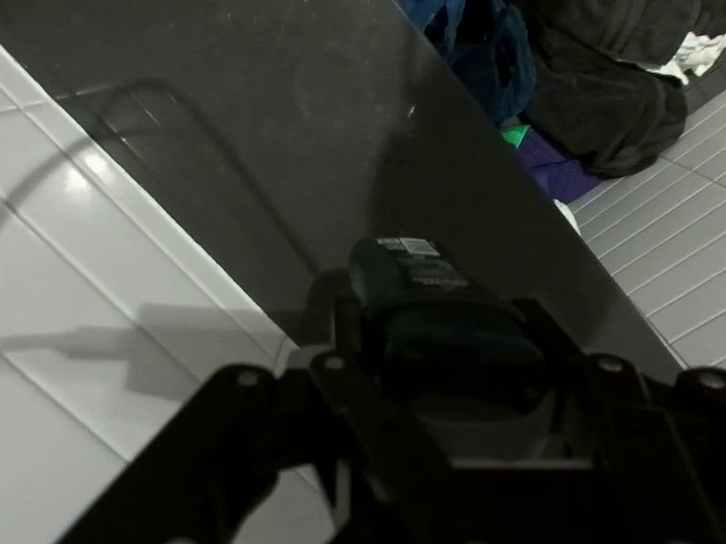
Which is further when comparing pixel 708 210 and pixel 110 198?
pixel 708 210

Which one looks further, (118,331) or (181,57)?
(181,57)

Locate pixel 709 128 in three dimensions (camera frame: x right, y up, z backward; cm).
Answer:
(69.8, 29.0, -115.5)

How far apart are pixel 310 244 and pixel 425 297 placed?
0.255 metres

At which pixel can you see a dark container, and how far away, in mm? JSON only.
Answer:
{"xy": [420, 282], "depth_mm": 166}

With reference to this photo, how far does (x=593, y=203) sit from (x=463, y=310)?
1225 mm

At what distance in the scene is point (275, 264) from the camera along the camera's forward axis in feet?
1.346

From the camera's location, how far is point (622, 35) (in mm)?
1098

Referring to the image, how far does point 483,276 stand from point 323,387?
306 millimetres

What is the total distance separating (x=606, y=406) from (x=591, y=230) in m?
1.161

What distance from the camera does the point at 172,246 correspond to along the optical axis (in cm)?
38.5

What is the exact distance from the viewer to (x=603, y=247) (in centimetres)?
110.2

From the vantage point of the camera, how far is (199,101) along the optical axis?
0.363m

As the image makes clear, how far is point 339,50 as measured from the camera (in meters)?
0.346

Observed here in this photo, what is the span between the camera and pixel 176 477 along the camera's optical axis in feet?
0.286

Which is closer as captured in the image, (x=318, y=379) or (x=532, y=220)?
(x=318, y=379)

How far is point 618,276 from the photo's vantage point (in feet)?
3.281

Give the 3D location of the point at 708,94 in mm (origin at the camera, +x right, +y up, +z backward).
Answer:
(745, 386, -1238)
